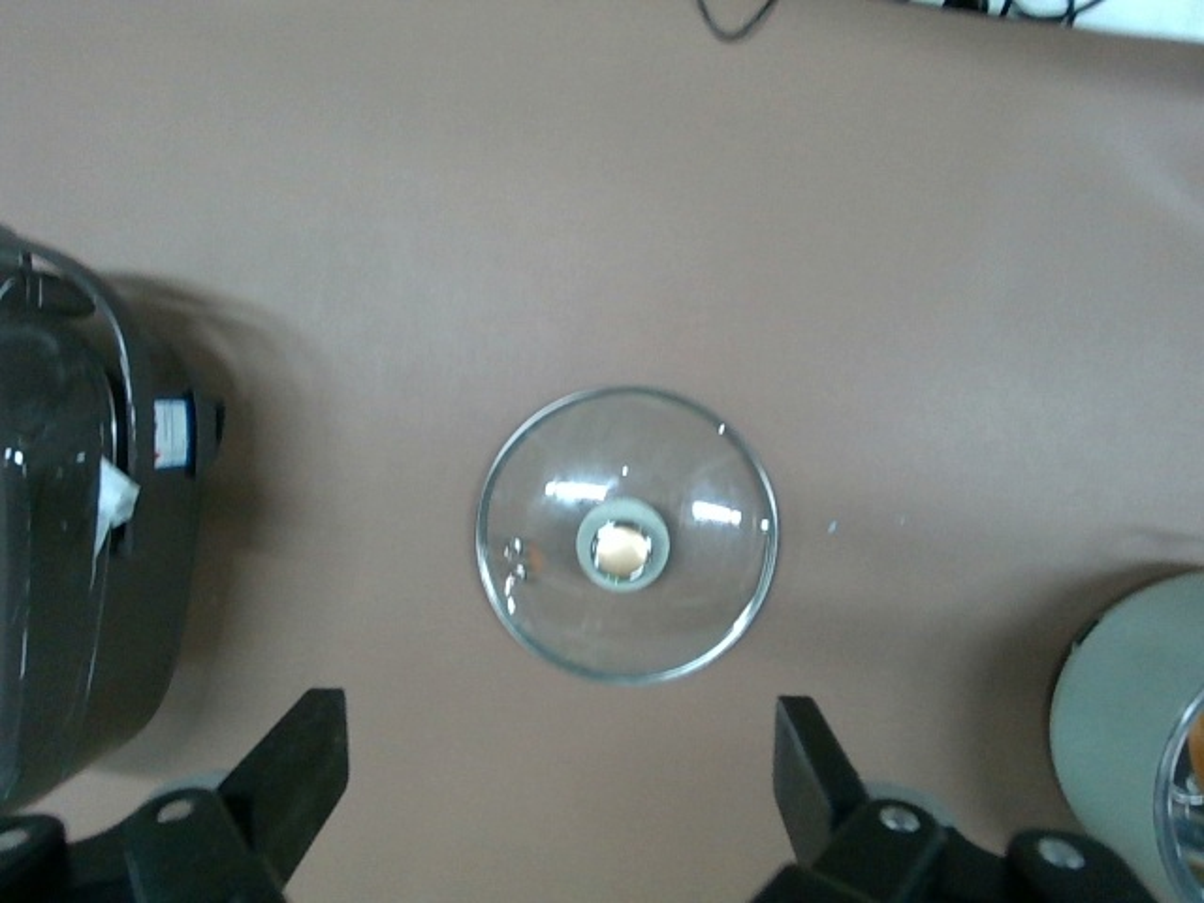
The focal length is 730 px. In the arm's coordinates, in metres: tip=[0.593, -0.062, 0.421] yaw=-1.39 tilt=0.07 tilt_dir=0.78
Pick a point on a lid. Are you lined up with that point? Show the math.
Lid: pixel (629, 512)
Going straight down, the gripper lands at: (614, 527)
Error right in the picture ≈ 0.011 m
Error up in the picture ≈ 0.010 m
Picture right, in the arm's axes = (cos(yaw), sin(yaw)) = (cos(-1.39), sin(-1.39)) = (0.180, -0.984)
Picture up, in the arm's axes = (-sin(yaw), cos(yaw)) = (0.984, 0.180)
Move = error right * picture right + error up * picture up = 0.011 * (0.180, -0.984) + 0.010 * (0.984, 0.180) = (0.012, -0.009) m
New position = tip + move = (0.593, -0.062) + (0.012, -0.009) = (0.605, -0.071) m
Length of the move = sqrt(0.012^2 + (-0.009)^2) = 0.015 m
Lined up (within 0.02 m)? 0.015 < 0.02, so yes
